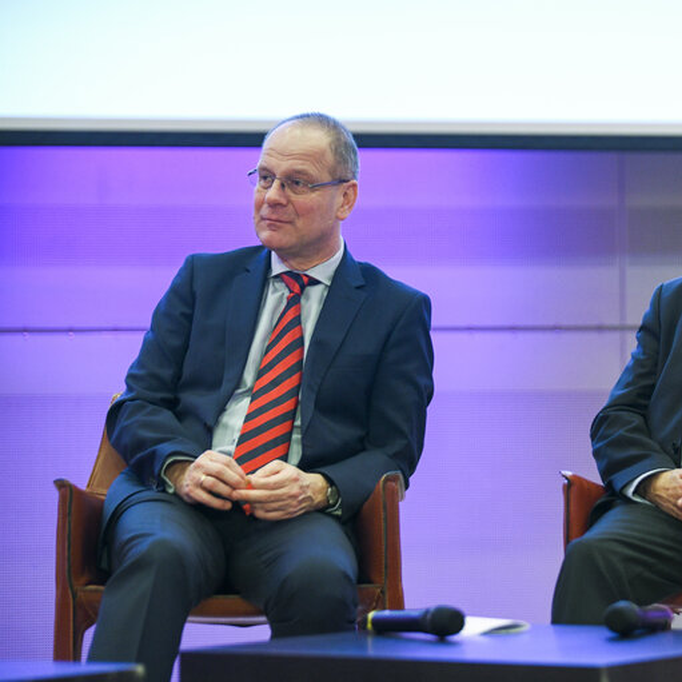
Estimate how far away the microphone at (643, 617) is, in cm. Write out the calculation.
Edge pixels: (604, 616), (671, 625)
Actual span across the line of sight ≈ 10.4 cm
Apparent span = √((671 − 604)² + (625 − 616)²) = 68 px
Focal length ≈ 3120 px
Depth = focal length × actual span / apparent span = 3120 × 10.4 / 68 = 477.2 cm
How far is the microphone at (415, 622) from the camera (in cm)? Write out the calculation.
Edge pixels: (364, 621), (466, 621)
Actual span across the line of sight ≈ 15.7 cm
Apparent span = 466 − 364 = 102 px
Depth = focal length × actual span / apparent span = 3120 × 15.7 / 102 = 480.2 cm
